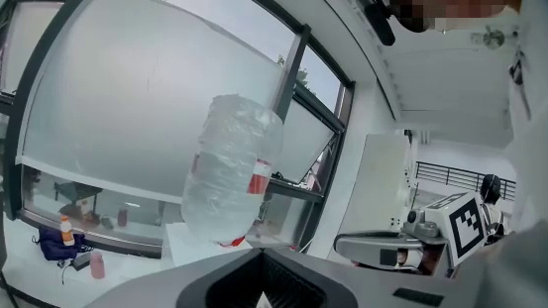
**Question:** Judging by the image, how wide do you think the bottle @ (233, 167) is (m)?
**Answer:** About 0.234 m.

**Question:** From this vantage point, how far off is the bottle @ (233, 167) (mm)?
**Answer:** About 389 mm.

